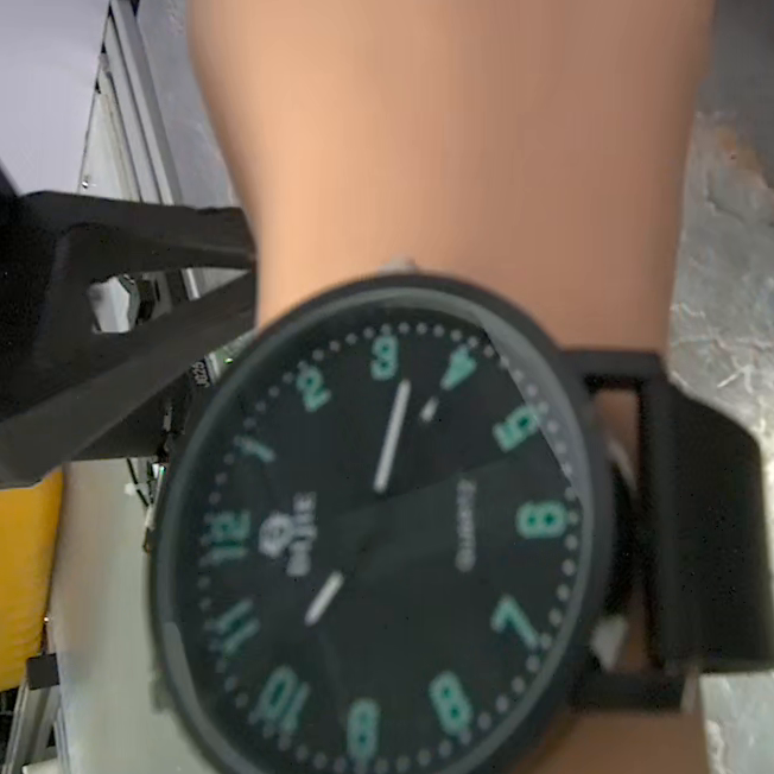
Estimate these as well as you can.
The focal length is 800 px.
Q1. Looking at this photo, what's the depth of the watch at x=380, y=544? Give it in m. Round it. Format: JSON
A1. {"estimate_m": 0.07}

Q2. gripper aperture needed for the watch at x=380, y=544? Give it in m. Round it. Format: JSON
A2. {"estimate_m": 0.06}

